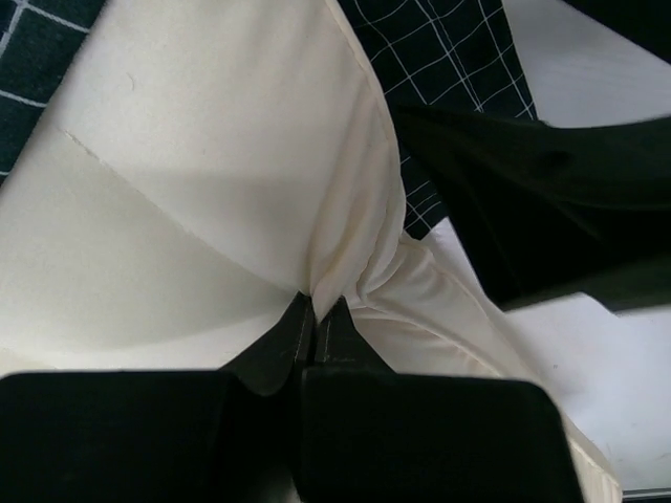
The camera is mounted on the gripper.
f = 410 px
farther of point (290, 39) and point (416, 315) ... point (416, 315)
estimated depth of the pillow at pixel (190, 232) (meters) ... 0.17
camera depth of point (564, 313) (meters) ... 0.27
